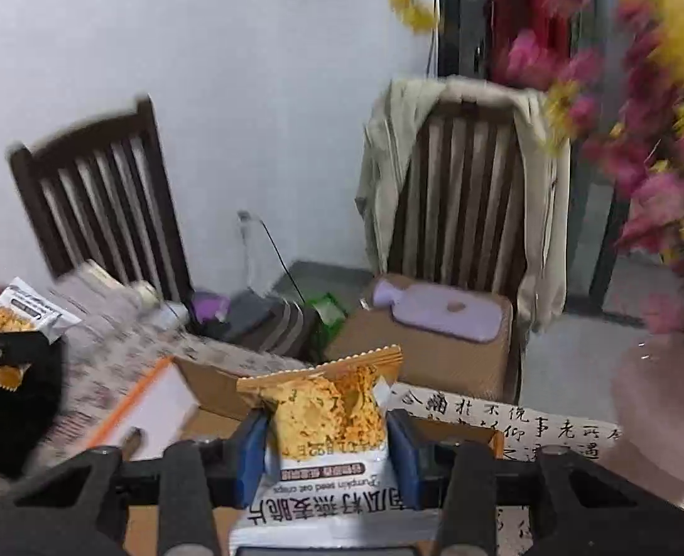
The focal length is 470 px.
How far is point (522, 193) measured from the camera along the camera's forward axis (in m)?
1.044

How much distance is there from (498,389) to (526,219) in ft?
1.380

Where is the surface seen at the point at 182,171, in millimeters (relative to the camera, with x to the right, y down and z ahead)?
(-445, -305, 1241)

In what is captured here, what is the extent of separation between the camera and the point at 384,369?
138 millimetres

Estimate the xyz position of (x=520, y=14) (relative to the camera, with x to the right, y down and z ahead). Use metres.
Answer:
(0.428, -0.638, 0.937)

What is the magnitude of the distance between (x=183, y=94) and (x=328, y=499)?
1.276 m

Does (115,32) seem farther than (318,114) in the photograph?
No

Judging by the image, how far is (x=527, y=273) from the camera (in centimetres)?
111.3

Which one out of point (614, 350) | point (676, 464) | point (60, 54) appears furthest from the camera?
point (614, 350)

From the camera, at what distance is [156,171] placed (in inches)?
41.92

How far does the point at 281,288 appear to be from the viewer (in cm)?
188.1

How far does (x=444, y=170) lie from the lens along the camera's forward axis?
1.117 metres

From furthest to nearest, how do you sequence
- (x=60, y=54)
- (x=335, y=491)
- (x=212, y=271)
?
(x=212, y=271), (x=60, y=54), (x=335, y=491)

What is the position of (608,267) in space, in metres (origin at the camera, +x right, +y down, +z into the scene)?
(1.081, -0.056, 1.676)

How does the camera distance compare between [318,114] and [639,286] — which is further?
[639,286]

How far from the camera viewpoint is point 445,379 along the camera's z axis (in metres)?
0.890

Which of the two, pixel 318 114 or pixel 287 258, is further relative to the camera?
pixel 287 258

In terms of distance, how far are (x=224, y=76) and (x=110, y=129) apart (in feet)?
1.718

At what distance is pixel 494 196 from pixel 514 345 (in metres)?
0.361

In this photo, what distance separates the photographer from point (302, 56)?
5.082 feet

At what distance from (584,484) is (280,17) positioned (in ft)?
5.684

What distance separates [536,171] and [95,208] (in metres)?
0.987

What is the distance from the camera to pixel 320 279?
6.407ft
